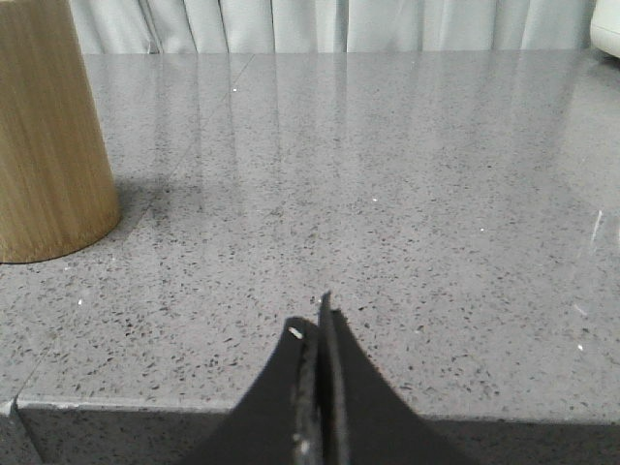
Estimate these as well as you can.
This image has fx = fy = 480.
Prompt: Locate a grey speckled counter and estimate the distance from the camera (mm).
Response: column 388, row 213, 299 millimetres

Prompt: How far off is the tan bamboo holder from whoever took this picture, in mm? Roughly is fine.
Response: 236

